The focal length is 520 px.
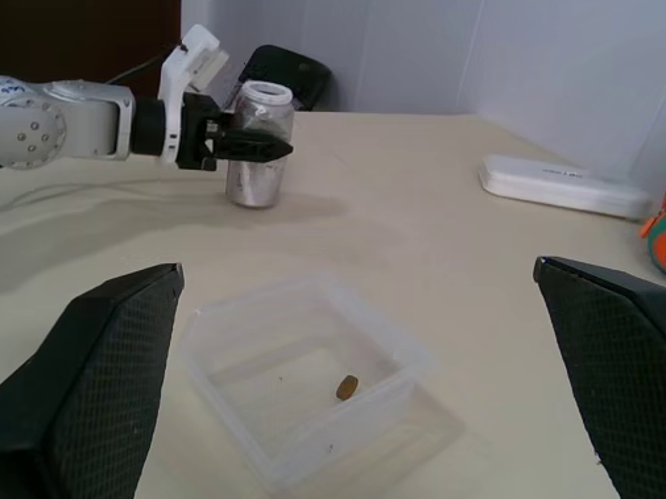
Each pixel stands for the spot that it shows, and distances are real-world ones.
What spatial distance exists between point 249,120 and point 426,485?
12.44 inches

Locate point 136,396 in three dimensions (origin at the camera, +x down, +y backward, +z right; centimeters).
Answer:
(2.2, -7.8, -3.0)

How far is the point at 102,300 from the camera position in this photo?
0.247ft

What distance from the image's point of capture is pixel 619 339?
78 mm

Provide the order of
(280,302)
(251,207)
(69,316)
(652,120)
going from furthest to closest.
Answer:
(652,120) → (251,207) → (280,302) → (69,316)

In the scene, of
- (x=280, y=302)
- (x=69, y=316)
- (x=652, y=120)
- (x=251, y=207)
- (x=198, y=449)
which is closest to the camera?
(x=69, y=316)

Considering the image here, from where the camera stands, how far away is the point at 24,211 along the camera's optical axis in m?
0.43

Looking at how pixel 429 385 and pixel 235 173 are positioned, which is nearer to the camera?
pixel 429 385

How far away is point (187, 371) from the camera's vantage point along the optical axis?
0.30 meters

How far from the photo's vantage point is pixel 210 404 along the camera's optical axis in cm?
28.8

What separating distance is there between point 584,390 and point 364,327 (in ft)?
0.91

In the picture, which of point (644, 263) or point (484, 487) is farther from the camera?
point (644, 263)

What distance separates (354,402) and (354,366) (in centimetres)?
6.7

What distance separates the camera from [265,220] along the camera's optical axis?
0.48m

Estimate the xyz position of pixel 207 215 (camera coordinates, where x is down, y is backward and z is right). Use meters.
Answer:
(-0.032, -0.474, -0.116)

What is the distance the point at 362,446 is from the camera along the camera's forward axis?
0.28m

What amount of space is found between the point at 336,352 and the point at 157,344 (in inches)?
10.15

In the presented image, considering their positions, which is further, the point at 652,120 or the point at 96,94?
the point at 652,120

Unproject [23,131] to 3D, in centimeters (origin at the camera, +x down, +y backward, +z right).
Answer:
(-8.0, -34.1, -21.0)

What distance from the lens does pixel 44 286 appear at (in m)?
0.35

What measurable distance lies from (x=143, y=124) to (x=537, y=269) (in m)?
0.37

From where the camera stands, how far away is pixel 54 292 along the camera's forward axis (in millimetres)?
346

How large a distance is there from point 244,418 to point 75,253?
202 mm
